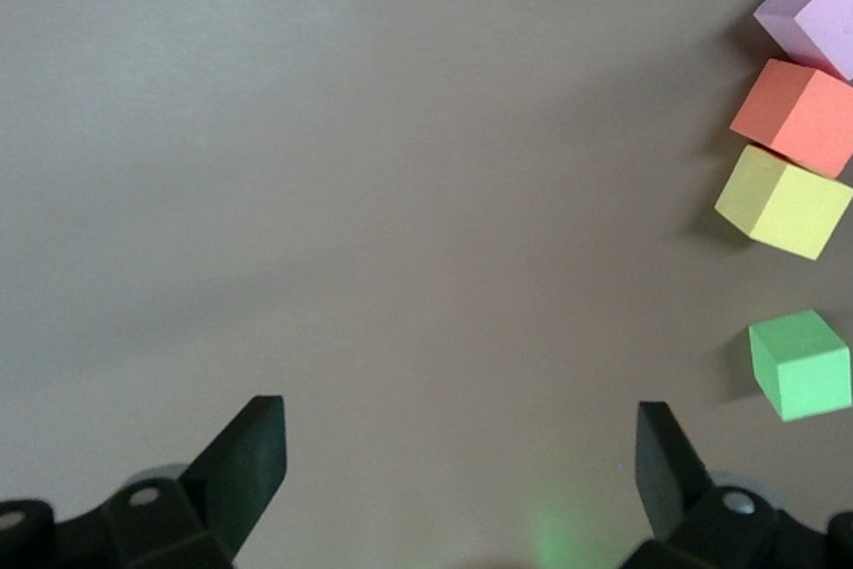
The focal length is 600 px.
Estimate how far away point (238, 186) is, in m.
0.462
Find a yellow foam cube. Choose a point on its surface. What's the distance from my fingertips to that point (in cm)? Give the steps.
Where the fingertips would meet: pixel (461, 431), depth ≈ 16.4 cm
Yellow foam cube: pixel (784, 206), depth ≈ 43.1 cm
Forward = object depth − fingertip depth = 43.1 − 16.4 = 26.7 cm
Right of the fingertips ≈ 21.6 cm
Down from the fingertips ≈ -6.1 cm
Total distance = √(forward² + right² + down²) = √(26.7² + 21.6² + (-6.1)²) = 34.9 cm
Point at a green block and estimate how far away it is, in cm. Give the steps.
Pixel: (801, 361)
Edge pixels: (790, 313), (813, 414)
Size in the image = √((813 − 790)² + (414 − 313)²) = 104 px
True size ≈ 8.6 cm
Distance from the camera = focal length × true size / size in the image = 600 × 8.6 / 104 = 49.6 cm
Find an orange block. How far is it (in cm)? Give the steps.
Pixel: (805, 113)
Edge pixels: (785, 157), (828, 75)
Size in the image = √((828 − 785)² + (157 − 75)²) = 93 px
True size ≈ 6.1 cm
Distance from the camera = focal length × true size / size in the image = 600 × 6.1 / 93 = 39.4 cm
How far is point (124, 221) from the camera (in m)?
0.466
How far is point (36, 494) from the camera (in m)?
0.553
